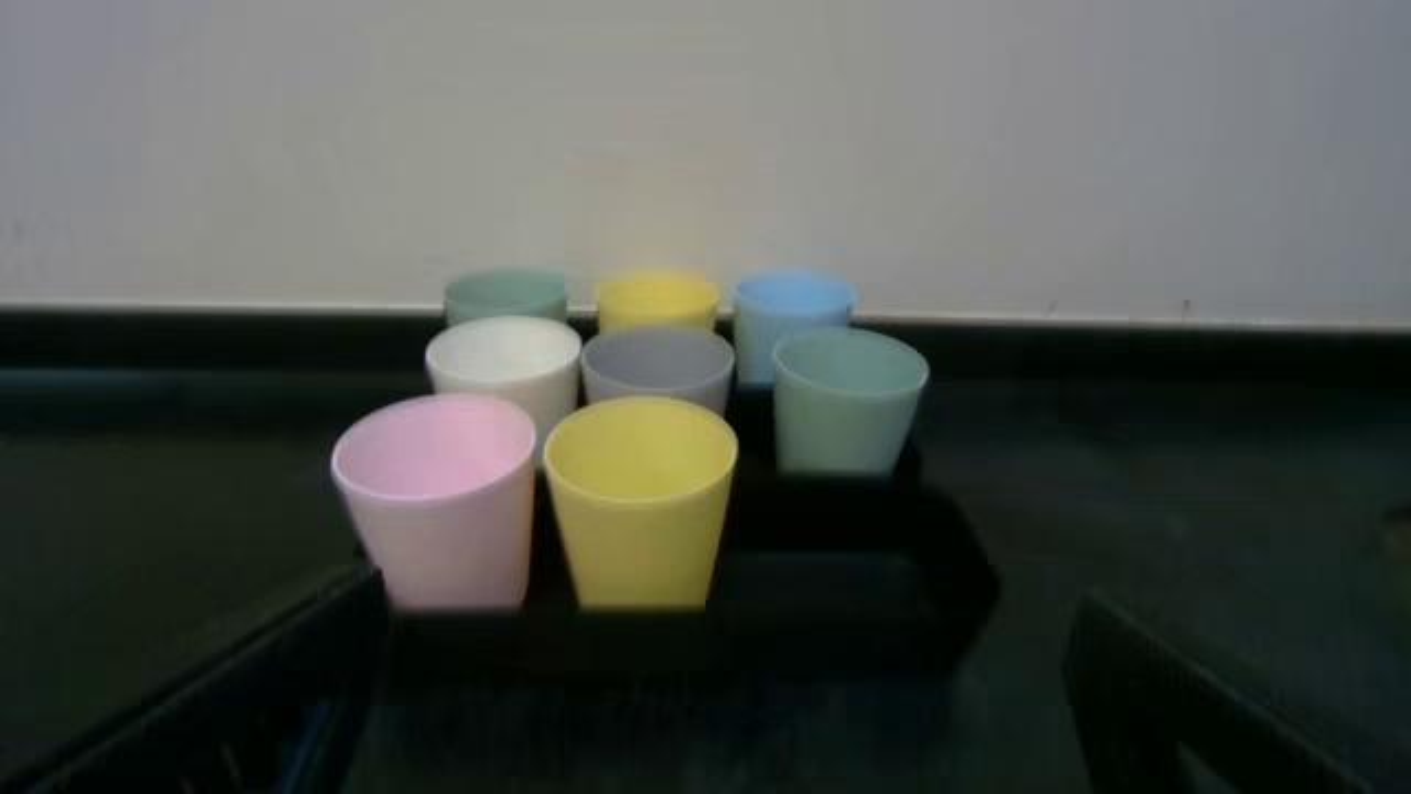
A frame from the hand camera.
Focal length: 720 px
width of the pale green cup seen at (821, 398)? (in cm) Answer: 6.5
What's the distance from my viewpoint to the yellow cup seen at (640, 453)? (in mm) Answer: 308
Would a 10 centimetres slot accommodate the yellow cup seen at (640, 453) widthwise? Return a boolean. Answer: True
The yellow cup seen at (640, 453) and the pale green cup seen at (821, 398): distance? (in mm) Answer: 86
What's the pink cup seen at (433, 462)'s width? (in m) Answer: 0.064
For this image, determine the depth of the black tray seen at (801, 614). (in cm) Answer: 26.5
